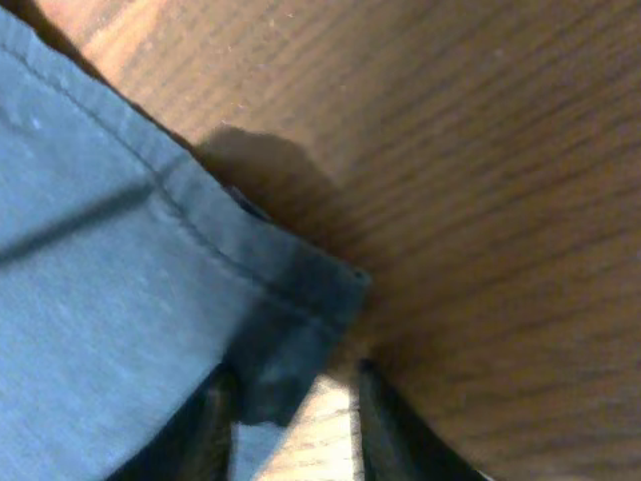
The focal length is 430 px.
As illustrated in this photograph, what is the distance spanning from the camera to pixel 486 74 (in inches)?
3.04

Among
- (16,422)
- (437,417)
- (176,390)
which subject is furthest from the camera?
(16,422)

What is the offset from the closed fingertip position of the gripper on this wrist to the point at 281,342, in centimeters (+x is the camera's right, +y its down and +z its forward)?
(-0.3, -1.1, 0.6)

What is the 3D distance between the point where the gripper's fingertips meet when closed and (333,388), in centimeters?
1.2

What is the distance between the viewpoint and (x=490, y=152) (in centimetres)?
7.9

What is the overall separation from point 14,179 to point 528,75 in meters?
0.14

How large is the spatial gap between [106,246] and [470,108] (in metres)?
0.10

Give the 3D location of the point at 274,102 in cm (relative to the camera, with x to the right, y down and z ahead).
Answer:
(-1.0, -3.1, 9.7)

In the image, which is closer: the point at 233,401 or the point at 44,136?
the point at 233,401

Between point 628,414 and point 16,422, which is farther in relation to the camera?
point 16,422

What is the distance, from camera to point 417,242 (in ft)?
0.29

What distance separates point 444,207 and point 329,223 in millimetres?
25

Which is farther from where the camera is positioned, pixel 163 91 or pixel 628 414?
pixel 163 91

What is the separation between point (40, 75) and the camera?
0.12m

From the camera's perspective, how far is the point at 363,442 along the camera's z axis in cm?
8.4

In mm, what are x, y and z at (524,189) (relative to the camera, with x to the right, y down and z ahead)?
(35, -9, 78)

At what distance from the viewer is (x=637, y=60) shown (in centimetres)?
6.8

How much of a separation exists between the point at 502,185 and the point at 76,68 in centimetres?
11.4

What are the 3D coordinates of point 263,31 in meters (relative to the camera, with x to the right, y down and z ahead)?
(-0.013, -0.046, 0.095)

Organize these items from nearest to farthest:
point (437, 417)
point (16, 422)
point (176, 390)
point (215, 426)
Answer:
point (215, 426)
point (437, 417)
point (176, 390)
point (16, 422)

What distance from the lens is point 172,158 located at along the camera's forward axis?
0.350 ft

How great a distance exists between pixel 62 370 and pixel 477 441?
0.400 ft

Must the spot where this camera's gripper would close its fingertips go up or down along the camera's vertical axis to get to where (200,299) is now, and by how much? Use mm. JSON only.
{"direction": "up", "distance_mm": 20}

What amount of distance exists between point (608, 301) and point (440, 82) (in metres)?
0.05

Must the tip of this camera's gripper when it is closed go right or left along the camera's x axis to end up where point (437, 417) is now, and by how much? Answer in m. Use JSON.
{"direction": "right", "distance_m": 0.031}

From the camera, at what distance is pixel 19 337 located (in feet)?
0.46

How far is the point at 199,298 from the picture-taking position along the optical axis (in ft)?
0.35
